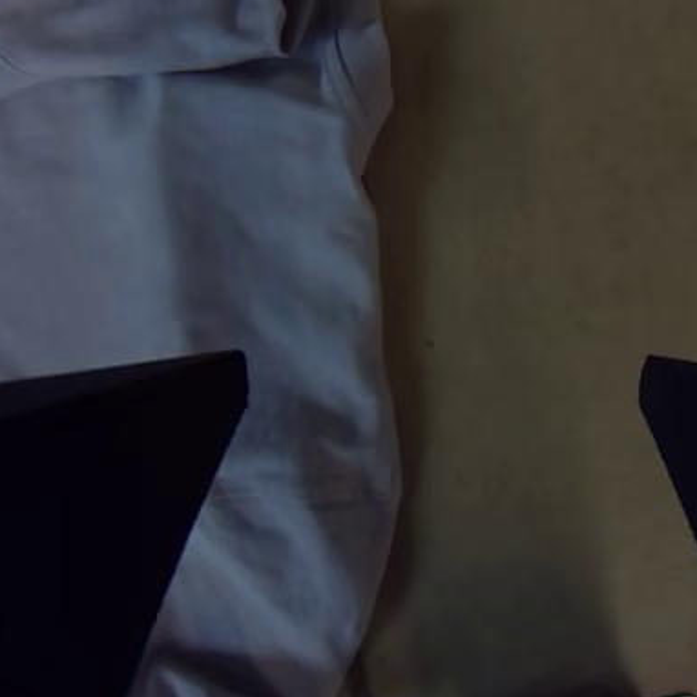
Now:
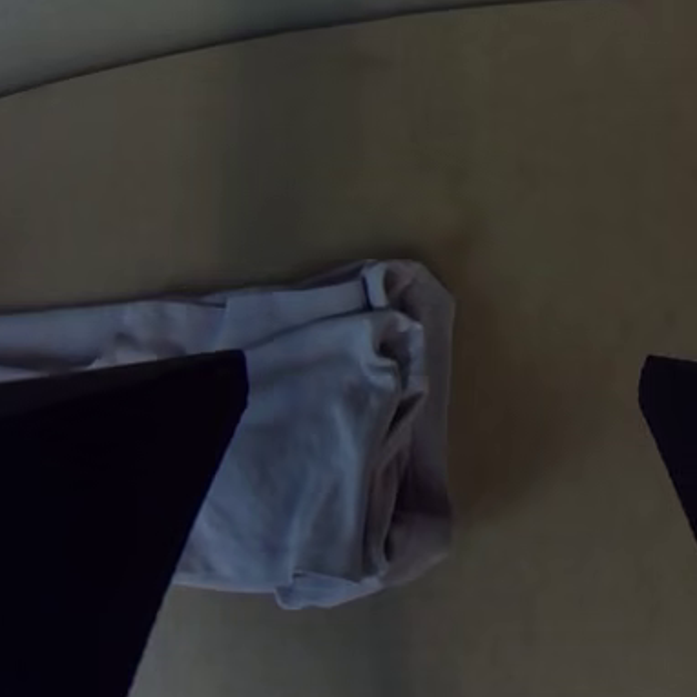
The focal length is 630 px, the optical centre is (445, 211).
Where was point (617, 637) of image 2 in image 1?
[646, 191]
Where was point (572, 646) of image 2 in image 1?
[586, 205]
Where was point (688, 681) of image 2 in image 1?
out of view
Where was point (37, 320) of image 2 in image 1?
out of view
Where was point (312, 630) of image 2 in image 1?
[241, 221]
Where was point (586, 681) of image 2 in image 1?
[613, 260]
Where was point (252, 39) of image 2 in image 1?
out of view
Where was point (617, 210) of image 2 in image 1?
out of view
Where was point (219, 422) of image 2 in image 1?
on the gripper
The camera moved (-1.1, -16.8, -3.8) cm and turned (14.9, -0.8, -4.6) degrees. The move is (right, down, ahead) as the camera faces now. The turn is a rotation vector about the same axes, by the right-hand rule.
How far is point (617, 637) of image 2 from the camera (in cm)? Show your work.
Same point in image 1: (646, 191)
Lens distortion: too large to triangulate
Depth by eye ≈ 27.1 cm
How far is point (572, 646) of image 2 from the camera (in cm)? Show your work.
Same point in image 1: (586, 205)
Lens distortion: too large to triangulate
Depth by eye ≈ 27.1 cm
